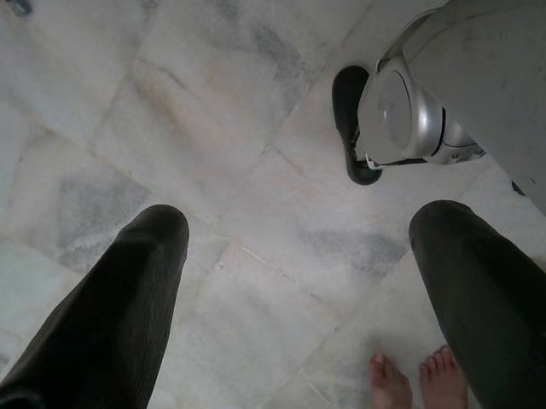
the spot at pixel column 400, row 254 / the floor at pixel column 213, row 128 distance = 40.1cm.
the floor at pixel column 213, row 128 depth (from camera) = 59.2cm.
the spot at pixel column 253, row 329 depth (from camera) = 68.8cm.
nearer the camera, the spot at pixel column 263, row 158 or the spot at pixel column 277, row 344 = The spot at pixel column 263, row 158.
point-to-point distance the spot at pixel column 60, row 158–the spot at pixel column 253, row 329 = 49.1cm.
the spot at pixel column 160, row 247 camera depth = 7.9cm.
distance camera to the spot at pixel column 241, row 95 = 57.5cm.
